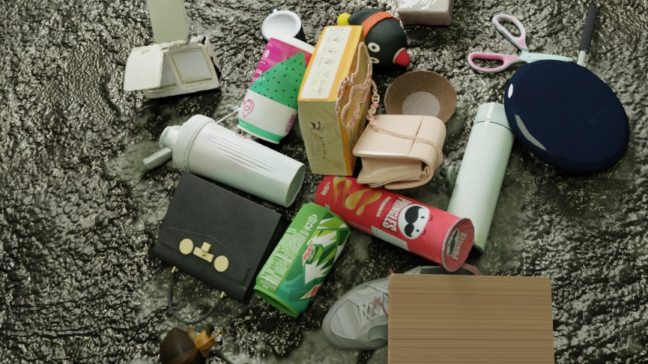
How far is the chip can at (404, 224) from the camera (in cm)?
96.6
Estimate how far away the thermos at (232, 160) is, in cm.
108.1
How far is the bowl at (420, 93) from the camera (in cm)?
111.7
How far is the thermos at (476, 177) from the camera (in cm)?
101.5
